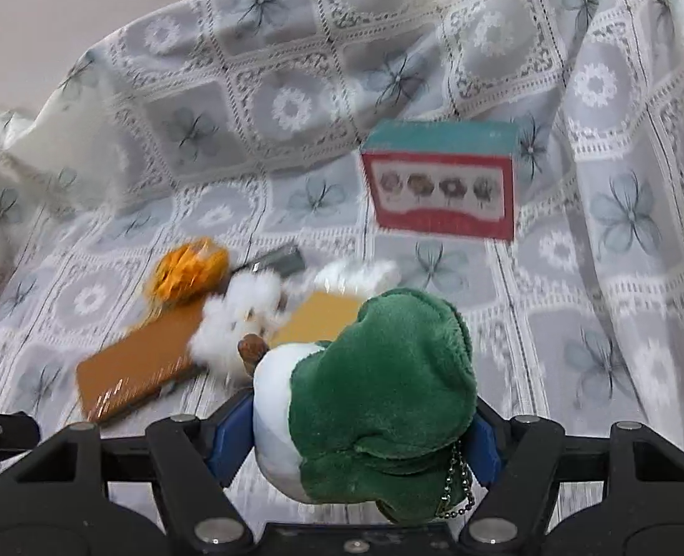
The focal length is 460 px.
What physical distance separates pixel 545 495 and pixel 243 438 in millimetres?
77

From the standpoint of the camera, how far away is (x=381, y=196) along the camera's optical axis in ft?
1.44

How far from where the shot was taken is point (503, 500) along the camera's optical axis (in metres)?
0.06

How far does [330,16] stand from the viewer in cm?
42.3

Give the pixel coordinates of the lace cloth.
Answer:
(629, 185)

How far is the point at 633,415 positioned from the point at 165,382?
342 millimetres

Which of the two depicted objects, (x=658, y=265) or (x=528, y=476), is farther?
(x=658, y=265)

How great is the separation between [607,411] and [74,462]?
29.5 cm

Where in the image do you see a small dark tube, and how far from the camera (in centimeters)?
(279, 260), 42.5 centimeters

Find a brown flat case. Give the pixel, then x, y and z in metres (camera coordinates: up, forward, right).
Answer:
[138,372], at (-0.076, 0.350, -0.166)

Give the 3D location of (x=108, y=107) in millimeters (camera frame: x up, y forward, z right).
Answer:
(208, 491, -286)

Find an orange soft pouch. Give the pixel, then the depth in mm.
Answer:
(188, 269), 389 mm

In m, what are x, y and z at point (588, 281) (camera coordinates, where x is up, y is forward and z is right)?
(-0.002, 0.359, 0.209)

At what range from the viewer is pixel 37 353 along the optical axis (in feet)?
1.34

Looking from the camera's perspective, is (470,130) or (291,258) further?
(291,258)

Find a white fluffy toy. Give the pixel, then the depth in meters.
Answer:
(238, 316), 0.333 meters

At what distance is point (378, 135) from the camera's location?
420 millimetres

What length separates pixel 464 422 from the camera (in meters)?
0.10

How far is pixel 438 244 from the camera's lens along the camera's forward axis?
1.425 ft

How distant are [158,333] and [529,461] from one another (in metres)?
0.36

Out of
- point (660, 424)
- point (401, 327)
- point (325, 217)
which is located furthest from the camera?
point (325, 217)

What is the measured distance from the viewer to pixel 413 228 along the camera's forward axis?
452mm
